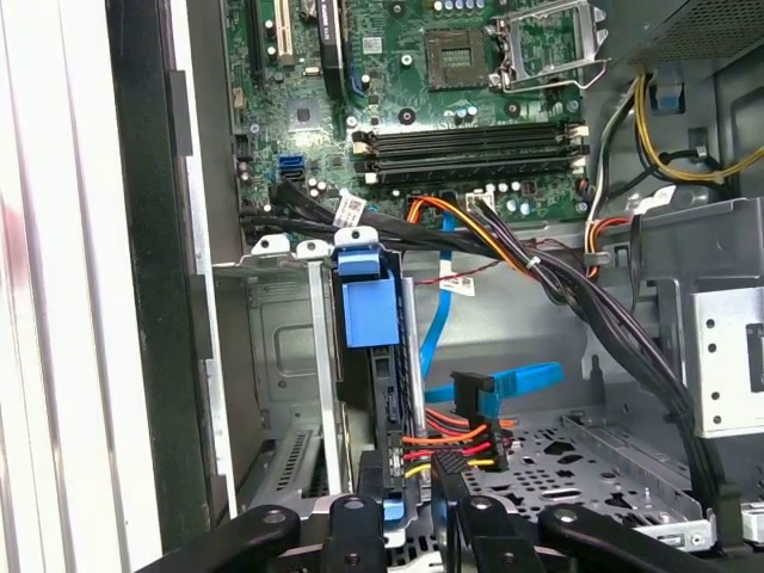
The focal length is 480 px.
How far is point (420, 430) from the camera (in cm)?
20.1
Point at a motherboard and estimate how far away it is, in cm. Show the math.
Location: (375, 100)
Endpoints: (232, 111), (581, 111)
Apparent span = 581 - 232 = 349 px
Real span ≈ 24.4 cm
Depth = focal length * real span / apparent span = 480 * 24.4 / 349 = 33.6 cm
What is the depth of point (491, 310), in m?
0.351
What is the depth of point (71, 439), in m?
0.342
